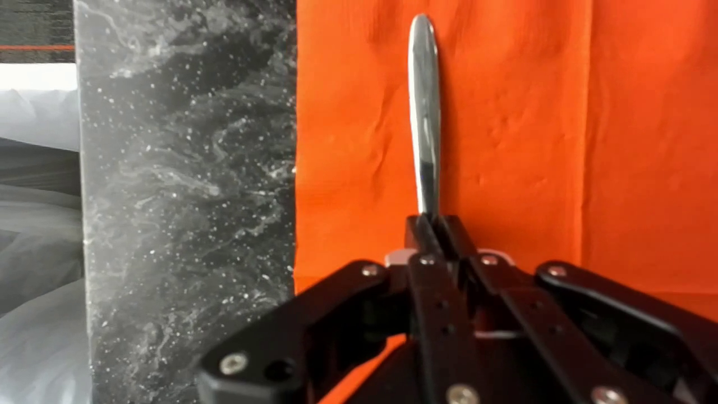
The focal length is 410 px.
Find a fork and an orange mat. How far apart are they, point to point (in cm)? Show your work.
Fork: at (425, 106), depth ≈ 17.1 cm
Orange mat: at (516, 139), depth ≈ 17.4 cm
Difference in the image plane ≈ 4.1 cm
Depth difference = 17.4 − 17.1 = 0.3 cm
Straight-line distance = √(difference in the image plane² + depth difference²) = √(4.1² + 0.3²) = 4.1 cm
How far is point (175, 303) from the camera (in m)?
0.189
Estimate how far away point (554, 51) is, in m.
0.171
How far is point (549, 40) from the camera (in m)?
0.171
